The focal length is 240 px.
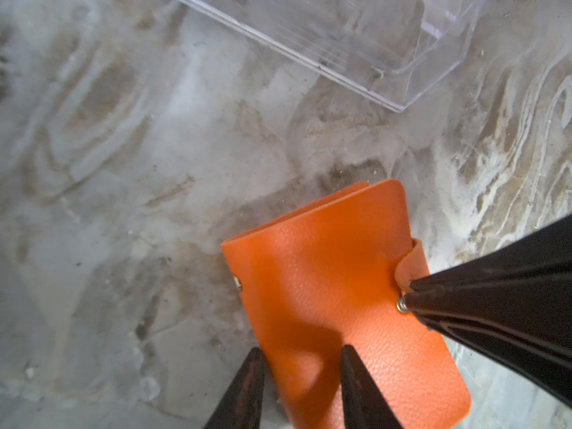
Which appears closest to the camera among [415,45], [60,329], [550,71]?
[60,329]

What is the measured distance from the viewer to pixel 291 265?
8.6 cm

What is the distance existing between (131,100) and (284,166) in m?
0.06

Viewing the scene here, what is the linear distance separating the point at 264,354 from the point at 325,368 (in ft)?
0.08

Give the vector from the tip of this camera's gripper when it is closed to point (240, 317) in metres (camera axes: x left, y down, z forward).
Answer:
(0.024, -0.016, 0.006)

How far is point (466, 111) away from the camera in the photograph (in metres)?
0.12

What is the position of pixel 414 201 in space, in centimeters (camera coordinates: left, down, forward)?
(-6.4, -0.6, 11.6)

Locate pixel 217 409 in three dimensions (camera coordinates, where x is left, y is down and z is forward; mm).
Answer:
(18, 50, 65)

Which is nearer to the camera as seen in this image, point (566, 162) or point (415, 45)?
point (415, 45)

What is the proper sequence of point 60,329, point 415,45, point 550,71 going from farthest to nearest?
point 550,71
point 415,45
point 60,329

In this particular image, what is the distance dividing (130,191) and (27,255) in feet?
0.12

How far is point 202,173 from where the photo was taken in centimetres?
9.5

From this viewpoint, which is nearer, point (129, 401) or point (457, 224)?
point (129, 401)

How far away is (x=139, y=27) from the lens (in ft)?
0.30

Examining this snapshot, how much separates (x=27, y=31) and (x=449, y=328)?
0.17 m

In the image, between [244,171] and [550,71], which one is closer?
[244,171]

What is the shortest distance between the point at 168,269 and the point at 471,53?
0.18m

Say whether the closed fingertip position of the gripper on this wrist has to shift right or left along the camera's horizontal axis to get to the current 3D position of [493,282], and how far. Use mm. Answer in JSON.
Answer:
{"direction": "right", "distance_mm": 50}

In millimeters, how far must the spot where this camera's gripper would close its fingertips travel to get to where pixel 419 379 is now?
52

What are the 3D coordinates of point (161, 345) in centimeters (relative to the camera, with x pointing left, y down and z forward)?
(4.6, 4.6, 9.1)

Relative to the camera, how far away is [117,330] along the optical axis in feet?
0.29

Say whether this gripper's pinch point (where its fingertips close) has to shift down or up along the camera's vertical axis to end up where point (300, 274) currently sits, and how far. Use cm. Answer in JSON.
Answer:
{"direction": "up", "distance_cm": 3.4}

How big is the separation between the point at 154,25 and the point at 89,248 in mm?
77

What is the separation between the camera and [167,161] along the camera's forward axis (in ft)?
0.30

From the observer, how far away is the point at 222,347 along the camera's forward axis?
9.6cm

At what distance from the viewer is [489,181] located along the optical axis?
0.13 metres

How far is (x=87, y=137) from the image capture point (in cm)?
8.8
